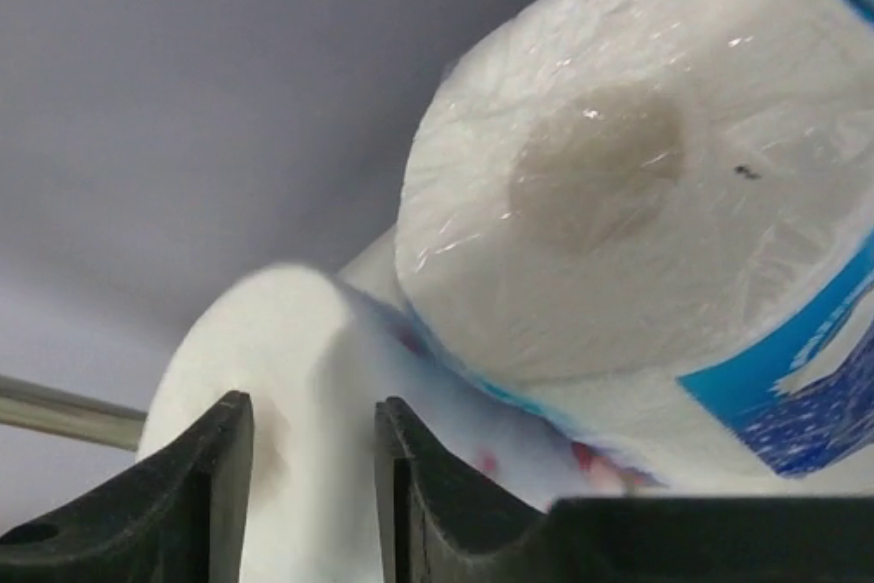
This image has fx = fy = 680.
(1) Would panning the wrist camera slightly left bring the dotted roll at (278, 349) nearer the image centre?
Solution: Yes
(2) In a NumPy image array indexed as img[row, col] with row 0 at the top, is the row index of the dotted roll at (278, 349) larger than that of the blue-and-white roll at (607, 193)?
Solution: Yes
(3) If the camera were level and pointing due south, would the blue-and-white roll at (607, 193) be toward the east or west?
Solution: West
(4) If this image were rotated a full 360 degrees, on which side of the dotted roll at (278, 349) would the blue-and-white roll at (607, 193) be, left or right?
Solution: Right
